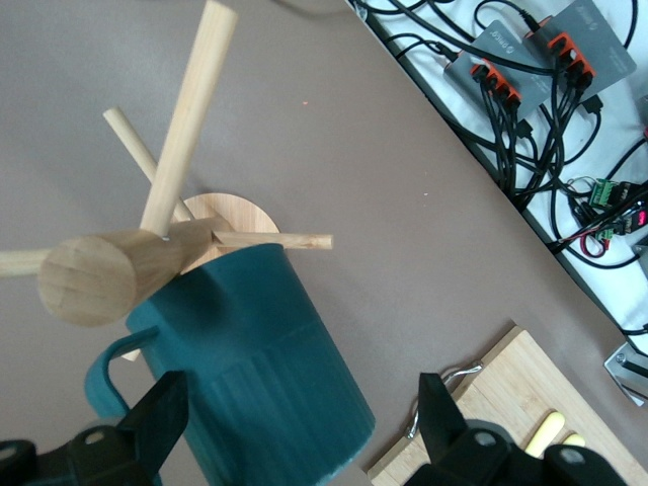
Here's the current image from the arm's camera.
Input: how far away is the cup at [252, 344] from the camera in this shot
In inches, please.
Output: 6.0
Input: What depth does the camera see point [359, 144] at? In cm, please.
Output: 40.1
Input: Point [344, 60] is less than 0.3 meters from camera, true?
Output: No.
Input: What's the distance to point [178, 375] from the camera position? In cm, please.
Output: 14.5
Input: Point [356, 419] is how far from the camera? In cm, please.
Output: 16.6
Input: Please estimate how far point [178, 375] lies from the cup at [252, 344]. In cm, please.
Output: 2.9
